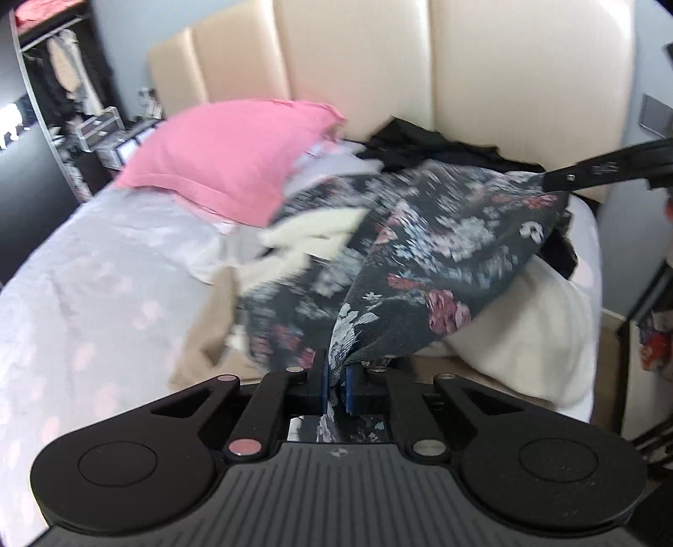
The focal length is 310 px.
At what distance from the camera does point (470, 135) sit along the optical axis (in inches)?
24.90

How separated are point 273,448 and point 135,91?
2.259m

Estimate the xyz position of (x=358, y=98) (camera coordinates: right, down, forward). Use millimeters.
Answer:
(44, -477, 723)

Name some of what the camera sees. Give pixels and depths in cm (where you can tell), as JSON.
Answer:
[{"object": "bed", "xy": [83, 294], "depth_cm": 57.2}, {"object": "pink pillow", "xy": [227, 163], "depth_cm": 65.8}, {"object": "cream headboard", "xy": [483, 75], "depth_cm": 51.1}, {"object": "floral garment", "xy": [441, 252]}, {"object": "white cloth", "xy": [525, 336], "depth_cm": 21.7}]

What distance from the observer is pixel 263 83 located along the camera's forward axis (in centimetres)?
83.7

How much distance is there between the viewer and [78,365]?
427 millimetres

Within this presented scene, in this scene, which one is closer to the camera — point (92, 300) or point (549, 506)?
point (549, 506)

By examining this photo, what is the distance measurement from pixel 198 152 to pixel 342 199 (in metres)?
0.535

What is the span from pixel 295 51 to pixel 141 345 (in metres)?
0.818

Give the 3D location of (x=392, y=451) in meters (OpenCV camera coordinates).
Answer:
(0.011, 0.036, 0.059)

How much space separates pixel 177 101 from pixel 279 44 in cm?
70.8

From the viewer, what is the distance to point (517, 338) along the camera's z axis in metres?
0.216

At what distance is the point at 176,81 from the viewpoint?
1.022 metres

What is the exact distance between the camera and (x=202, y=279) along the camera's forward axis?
52.8 cm

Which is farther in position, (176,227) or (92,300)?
(176,227)

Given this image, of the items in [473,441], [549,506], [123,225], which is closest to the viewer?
[549,506]

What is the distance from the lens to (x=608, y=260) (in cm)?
67.1

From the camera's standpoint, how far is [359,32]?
0.579 meters
